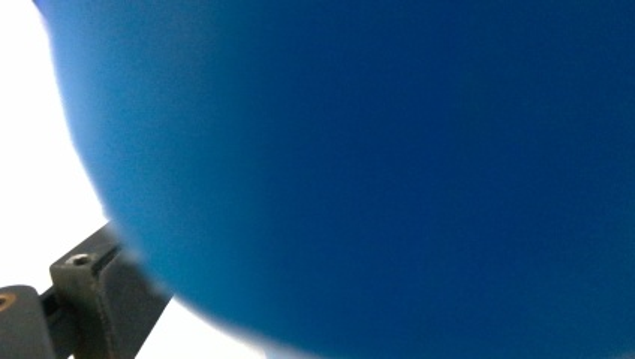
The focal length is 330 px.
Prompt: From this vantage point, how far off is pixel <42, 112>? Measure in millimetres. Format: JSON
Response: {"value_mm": 230}

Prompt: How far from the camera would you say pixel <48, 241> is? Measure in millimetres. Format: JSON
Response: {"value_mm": 173}

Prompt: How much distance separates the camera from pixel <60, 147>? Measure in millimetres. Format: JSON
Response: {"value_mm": 211}

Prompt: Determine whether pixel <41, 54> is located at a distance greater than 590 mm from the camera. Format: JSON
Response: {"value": false}

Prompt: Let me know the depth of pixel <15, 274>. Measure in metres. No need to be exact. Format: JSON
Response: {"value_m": 0.16}

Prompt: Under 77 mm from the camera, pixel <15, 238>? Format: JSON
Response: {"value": false}

